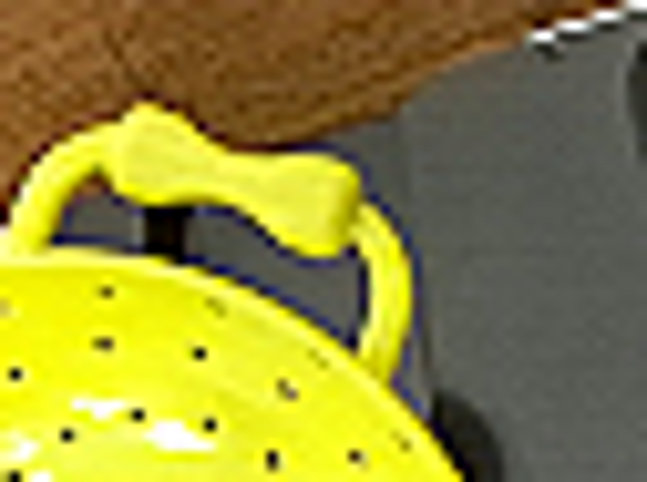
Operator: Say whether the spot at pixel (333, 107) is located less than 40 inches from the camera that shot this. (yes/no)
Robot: yes
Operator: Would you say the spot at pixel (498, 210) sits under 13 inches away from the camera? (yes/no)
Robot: no
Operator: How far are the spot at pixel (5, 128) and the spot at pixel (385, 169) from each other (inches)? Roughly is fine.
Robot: approximately 24 inches
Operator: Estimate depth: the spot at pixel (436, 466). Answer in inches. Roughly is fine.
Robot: approximately 5 inches
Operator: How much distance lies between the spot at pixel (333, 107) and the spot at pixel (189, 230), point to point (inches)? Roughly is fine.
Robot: approximately 9 inches
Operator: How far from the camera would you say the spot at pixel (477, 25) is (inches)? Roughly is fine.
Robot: approximately 31 inches
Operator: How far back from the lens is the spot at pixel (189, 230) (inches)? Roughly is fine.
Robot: approximately 26 inches
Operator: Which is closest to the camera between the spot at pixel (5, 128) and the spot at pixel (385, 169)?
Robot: the spot at pixel (385, 169)
